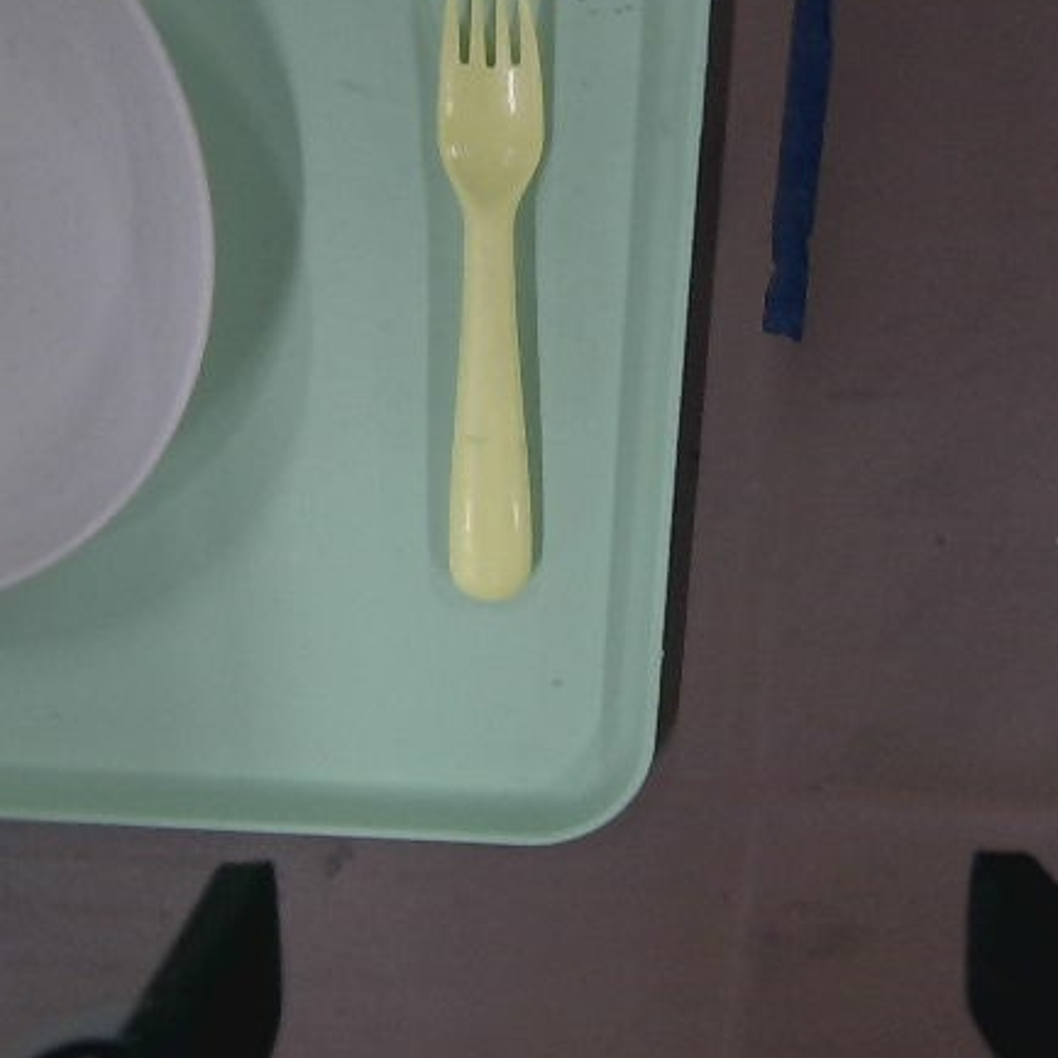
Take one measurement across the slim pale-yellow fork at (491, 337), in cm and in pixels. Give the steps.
Physical span: about 14.4 cm
Endpoints: (491, 30), (491, 599)
Span in the image = 599 - 30 = 569 px
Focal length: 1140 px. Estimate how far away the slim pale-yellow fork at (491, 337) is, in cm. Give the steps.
Distance from the camera = focal length * physical span / span in the image = 1140 * 14.4 / 569 = 28.9 cm
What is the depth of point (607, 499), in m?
0.300
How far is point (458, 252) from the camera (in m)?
0.285
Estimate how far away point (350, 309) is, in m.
0.289
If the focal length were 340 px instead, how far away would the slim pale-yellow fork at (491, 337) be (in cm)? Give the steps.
Distance from the camera = focal length * physical span / span in the image = 340 * 14.4 / 569 = 8.6 cm
